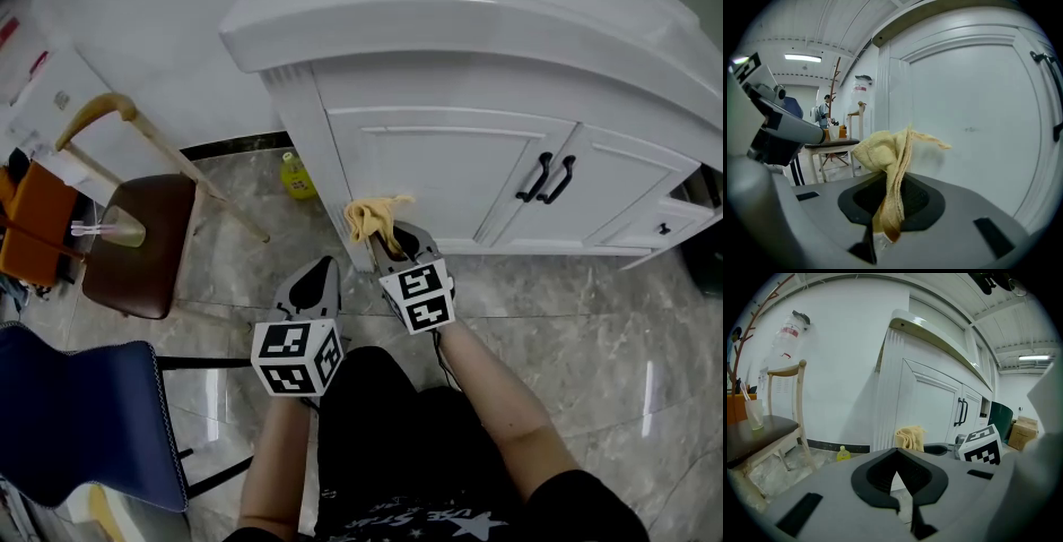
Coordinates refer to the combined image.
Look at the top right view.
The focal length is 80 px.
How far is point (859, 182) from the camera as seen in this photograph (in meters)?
0.07

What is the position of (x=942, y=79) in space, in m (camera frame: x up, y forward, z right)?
(0.077, 0.090, 0.068)

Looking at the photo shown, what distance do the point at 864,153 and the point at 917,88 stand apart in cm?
12.8

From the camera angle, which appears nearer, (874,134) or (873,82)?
(874,134)

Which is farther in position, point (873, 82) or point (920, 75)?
point (873, 82)

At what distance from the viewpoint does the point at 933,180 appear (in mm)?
70

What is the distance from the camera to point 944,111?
0.306ft

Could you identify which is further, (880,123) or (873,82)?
(873,82)

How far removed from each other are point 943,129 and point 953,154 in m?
0.04

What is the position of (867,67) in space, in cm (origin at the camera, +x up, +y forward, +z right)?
(135.8, 130.0, -56.3)

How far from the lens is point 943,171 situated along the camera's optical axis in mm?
93

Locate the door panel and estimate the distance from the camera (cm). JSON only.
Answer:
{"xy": [963, 121], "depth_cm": 7.8}

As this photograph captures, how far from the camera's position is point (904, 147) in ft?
0.31

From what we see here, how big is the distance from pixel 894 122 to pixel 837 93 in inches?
169.98

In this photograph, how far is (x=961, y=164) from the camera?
80 mm

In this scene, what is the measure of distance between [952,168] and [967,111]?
0.07 meters

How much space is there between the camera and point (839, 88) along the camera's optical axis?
118.90 inches

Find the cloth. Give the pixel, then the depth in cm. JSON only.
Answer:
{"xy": [889, 155], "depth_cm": 9.6}

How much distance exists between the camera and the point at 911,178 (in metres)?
0.08
